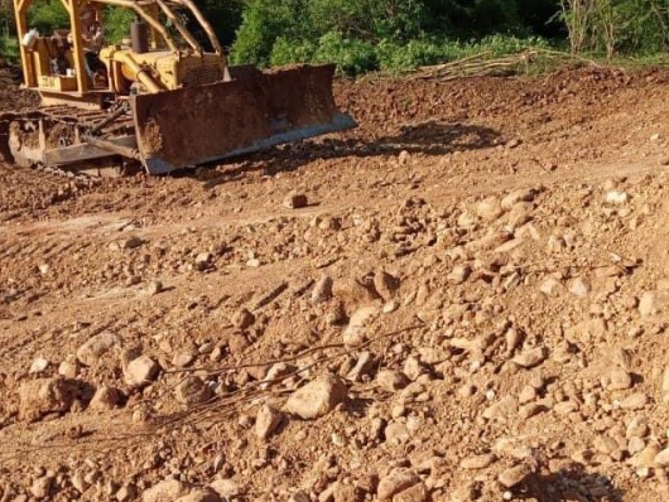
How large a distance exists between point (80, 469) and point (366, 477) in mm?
1318

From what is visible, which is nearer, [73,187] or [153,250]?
[153,250]

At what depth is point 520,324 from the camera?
4827 millimetres

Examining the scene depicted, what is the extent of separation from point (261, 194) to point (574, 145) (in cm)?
311

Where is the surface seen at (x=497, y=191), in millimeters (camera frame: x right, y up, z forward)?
(1217, 445, 7309)

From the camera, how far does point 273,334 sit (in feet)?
17.6

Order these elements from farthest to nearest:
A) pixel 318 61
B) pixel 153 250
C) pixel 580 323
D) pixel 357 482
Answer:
pixel 318 61, pixel 153 250, pixel 580 323, pixel 357 482

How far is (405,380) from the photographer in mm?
4717

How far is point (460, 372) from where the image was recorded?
15.2ft

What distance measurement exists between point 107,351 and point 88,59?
24.3ft

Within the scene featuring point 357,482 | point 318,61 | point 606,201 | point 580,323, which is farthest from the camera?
point 318,61

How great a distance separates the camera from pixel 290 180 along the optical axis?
922 cm

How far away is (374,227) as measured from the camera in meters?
6.54

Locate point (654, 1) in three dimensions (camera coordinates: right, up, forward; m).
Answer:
(6.05, 4.71, 18.65)

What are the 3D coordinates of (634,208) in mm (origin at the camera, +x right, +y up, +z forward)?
(1653, 233, 5387)

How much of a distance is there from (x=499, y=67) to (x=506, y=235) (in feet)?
37.0

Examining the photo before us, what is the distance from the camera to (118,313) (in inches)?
237

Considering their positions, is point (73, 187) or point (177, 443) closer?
point (177, 443)

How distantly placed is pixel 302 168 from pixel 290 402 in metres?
5.57

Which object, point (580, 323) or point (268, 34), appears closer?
point (580, 323)

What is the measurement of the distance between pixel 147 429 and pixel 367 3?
1741 centimetres

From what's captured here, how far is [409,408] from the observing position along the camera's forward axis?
443 centimetres

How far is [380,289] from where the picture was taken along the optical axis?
5.45 m
